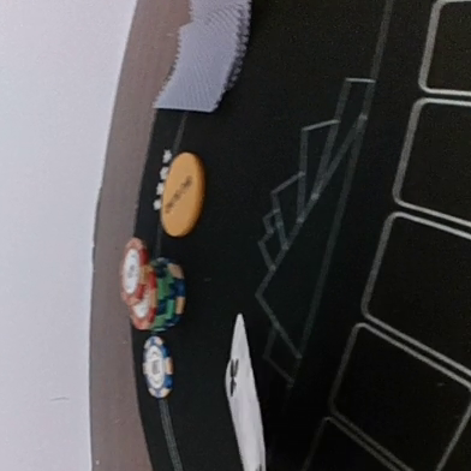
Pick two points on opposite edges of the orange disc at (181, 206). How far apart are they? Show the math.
True size ≈ 4.7 cm
Endpoints: (177, 235), (189, 153)
Size in the image = sqrt((189 - 177)^2 + (235 - 153)^2) = 83 px
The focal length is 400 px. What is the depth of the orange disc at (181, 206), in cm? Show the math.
Depth = focal length * true size / size in the image = 400 * 4.7 / 83 = 22.7 cm
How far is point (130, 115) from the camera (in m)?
0.333
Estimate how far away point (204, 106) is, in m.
0.197
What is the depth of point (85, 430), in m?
0.455
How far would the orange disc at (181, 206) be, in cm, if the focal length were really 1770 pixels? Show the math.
Depth = focal length * true size / size in the image = 1770 * 4.7 / 83 = 100.2 cm
